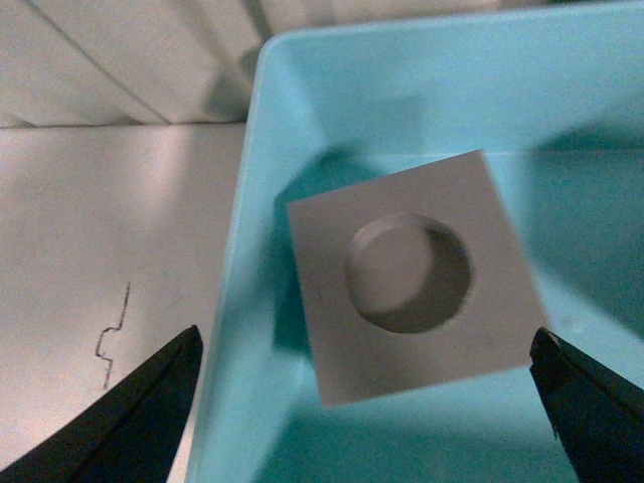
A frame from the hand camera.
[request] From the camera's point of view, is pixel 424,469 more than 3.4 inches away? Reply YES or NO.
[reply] YES
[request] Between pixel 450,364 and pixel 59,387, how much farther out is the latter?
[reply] ~5.1 inches
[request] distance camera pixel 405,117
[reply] ~9.1 inches
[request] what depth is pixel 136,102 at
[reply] ~12.0 inches
